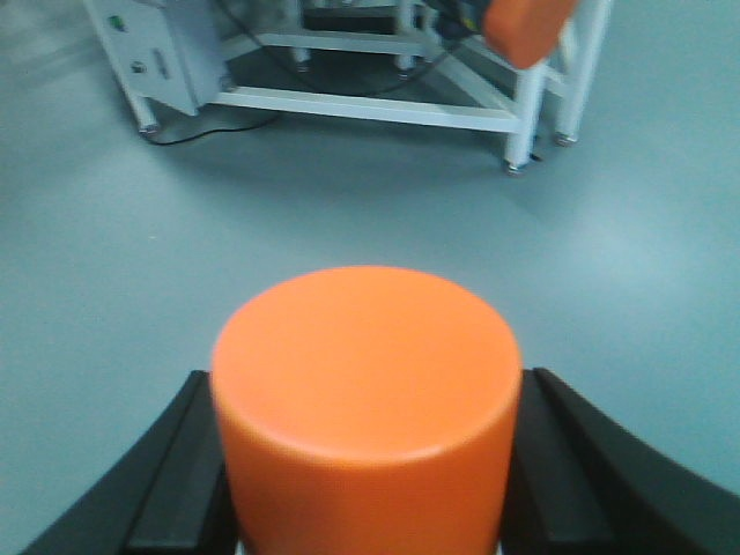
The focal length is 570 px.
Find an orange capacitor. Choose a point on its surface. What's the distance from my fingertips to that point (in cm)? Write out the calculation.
Where the fingertips would meet: at (370, 401), depth: about 12.0 cm
Orange capacitor: at (365, 380), depth: about 8.1 cm
Forward = object depth - fingertip depth = 8.1 - 12.0 = -3.9 cm
Right of the fingertips: about -0.1 cm
Down from the fingertips: about -1.3 cm
Total distance = sqrt(forward^2 + right^2 + down^2) = sqrt((-3.9)^2 + (-0.1)^2 + (-1.3)^2) = 4.1 cm
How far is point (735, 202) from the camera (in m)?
1.466
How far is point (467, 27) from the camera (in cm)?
126.7
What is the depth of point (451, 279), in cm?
135.0
